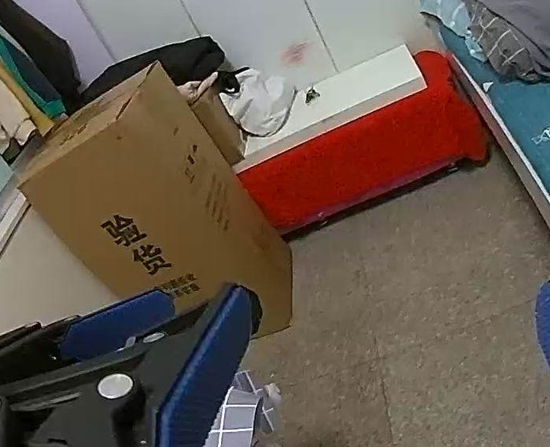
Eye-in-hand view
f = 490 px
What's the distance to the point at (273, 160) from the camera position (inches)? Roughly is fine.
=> 62
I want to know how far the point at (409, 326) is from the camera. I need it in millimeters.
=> 1291
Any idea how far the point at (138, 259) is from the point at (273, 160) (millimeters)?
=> 534
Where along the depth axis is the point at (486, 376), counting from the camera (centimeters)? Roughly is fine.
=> 106
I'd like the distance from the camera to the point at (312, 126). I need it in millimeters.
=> 1540
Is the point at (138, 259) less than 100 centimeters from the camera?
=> No
